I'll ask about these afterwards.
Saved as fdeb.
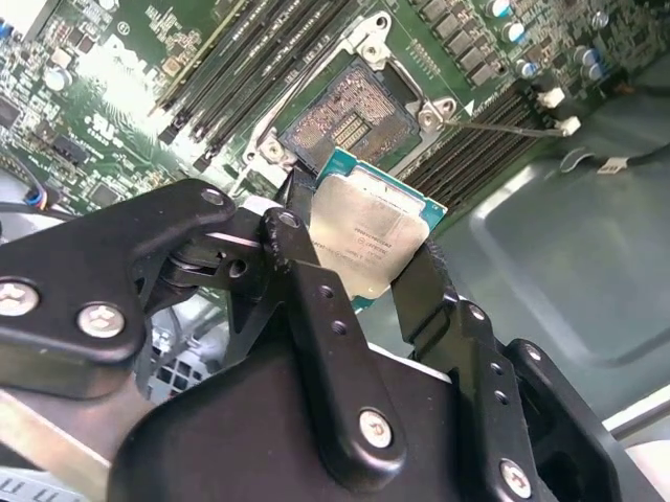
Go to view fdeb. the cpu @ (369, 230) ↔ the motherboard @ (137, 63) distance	0.15 m.
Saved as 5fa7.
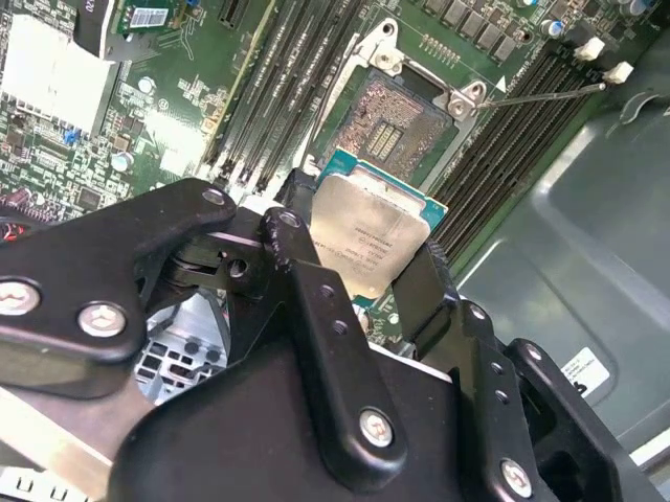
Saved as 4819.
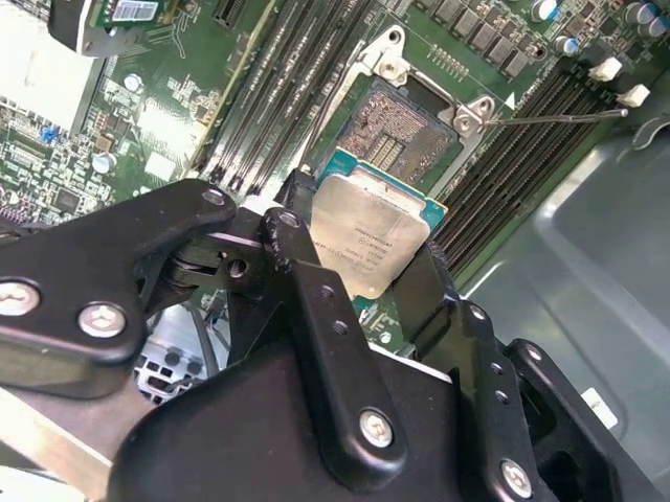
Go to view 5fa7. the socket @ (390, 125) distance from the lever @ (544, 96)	0.08 m.
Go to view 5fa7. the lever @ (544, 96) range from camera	0.21 m.
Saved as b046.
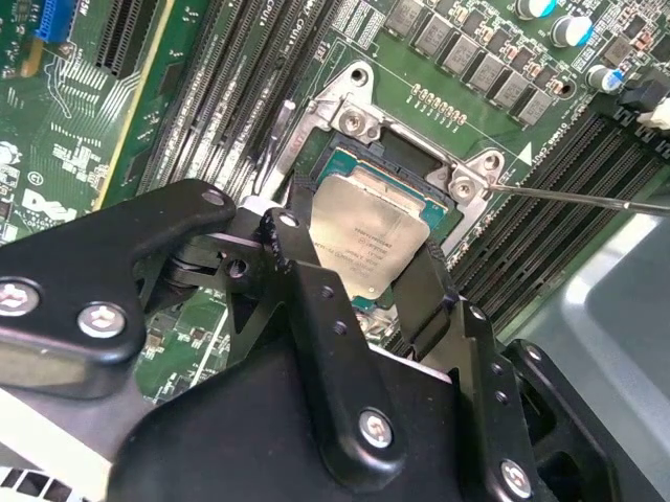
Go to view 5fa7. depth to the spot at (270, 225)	0.11 m.
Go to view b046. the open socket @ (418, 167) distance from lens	0.15 m.
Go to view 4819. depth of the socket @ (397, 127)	0.21 m.
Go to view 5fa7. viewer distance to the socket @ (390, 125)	0.22 m.
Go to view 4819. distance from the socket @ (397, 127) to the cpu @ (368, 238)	0.08 m.
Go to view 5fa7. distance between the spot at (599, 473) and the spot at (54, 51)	0.26 m.
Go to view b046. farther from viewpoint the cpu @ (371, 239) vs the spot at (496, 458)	The cpu @ (371, 239).
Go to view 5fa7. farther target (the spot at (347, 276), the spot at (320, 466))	The spot at (347, 276).
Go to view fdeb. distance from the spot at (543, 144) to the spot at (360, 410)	0.23 m.
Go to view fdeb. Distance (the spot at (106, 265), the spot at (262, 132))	0.16 m.
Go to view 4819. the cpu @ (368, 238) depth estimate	0.15 m.
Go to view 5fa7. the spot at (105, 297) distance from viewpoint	0.07 m.
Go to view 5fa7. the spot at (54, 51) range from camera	0.20 m.
